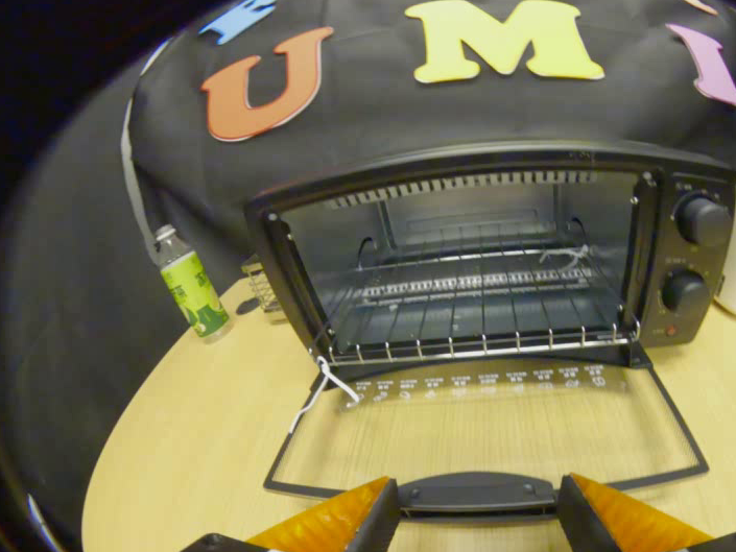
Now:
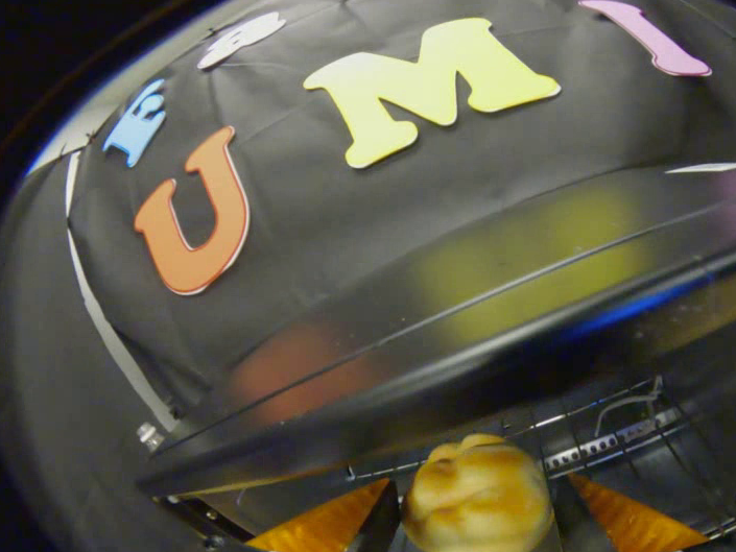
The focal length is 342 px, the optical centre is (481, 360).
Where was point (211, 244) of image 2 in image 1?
[270, 107]
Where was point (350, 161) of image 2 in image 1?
[416, 75]
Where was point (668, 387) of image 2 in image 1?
[591, 255]
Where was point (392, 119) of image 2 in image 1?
[463, 57]
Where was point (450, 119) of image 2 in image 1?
[508, 71]
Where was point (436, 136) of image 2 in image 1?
[492, 79]
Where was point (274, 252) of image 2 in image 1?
[324, 122]
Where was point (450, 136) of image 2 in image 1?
[502, 81]
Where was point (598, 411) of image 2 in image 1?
[533, 260]
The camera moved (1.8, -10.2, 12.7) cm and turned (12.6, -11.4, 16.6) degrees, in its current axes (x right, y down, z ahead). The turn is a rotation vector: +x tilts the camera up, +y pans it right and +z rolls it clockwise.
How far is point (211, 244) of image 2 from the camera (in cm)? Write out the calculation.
In image 1: (270, 107)
Lens distortion: too large to triangulate
Depth by eye: about 39.8 cm
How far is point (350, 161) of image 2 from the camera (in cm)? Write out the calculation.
In image 1: (416, 75)
Lens distortion: too large to triangulate
Depth by eye: about 37.3 cm
